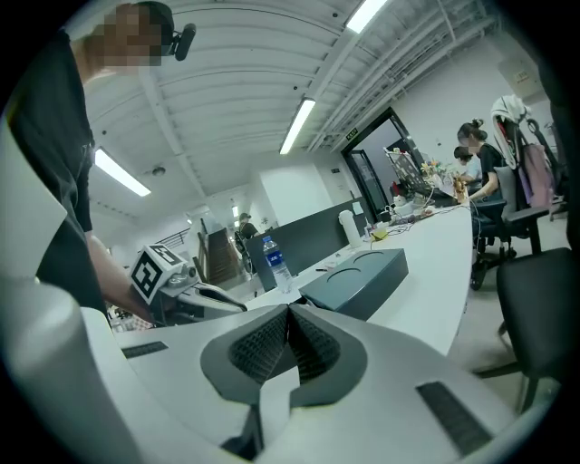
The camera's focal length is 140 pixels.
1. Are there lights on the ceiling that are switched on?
Yes, several long ceiling lights are on.
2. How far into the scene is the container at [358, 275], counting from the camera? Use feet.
0.9
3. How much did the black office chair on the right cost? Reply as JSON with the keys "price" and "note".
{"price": null, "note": "The photo can't show what the chair cost."}
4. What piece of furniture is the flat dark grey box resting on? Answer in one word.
Table
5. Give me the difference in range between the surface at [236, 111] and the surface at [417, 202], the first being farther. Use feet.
2.1
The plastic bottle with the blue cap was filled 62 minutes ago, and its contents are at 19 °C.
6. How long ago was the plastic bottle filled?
62 minutes ago
